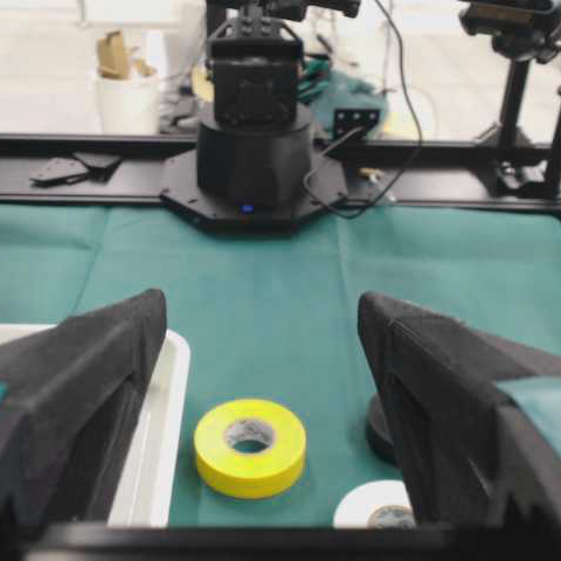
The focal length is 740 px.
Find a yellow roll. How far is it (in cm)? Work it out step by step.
Pixel: (262, 473)
Opposite edges: (195, 449), (305, 449)
Apparent size = 305 − 195 = 110 px
Real size ≈ 7.2 cm
Distance from the camera = focal length × real size ÷ apparent size = 740 × 7.2 ÷ 110 = 48.4 cm
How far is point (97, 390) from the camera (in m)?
0.118
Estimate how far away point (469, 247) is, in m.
0.751
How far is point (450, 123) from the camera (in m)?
2.795
